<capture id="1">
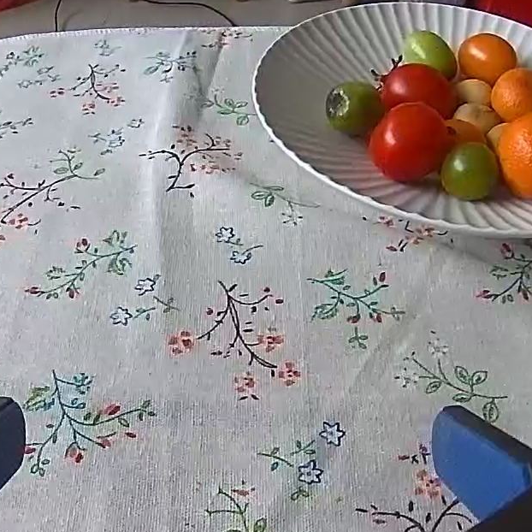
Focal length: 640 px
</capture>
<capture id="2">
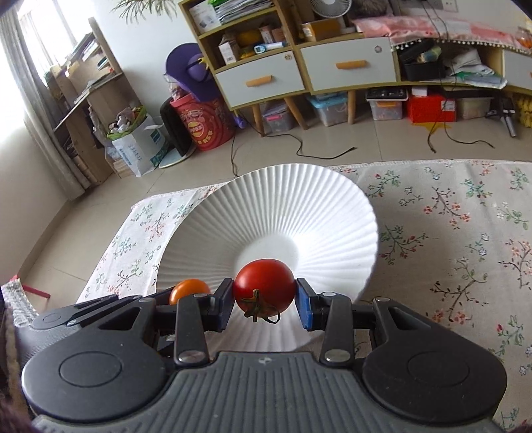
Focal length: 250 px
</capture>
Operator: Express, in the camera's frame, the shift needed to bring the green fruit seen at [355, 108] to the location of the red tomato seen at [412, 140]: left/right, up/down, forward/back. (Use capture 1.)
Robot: Right by 20 mm / down by 20 mm / back by 27 mm.
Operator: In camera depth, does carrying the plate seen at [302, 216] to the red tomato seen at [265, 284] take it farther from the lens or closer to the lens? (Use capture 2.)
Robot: Closer.
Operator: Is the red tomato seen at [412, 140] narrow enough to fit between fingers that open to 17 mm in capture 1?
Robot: No.
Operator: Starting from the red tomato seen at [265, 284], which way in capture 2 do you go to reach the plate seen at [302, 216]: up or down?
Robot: Up.
